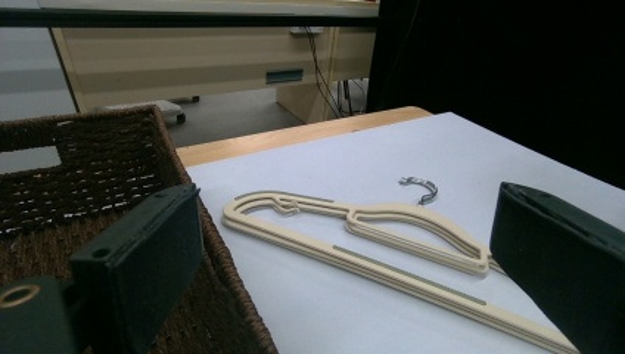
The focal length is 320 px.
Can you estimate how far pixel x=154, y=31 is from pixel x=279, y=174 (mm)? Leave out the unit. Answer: 1126
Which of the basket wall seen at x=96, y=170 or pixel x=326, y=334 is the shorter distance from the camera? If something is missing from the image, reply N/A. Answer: pixel x=326, y=334
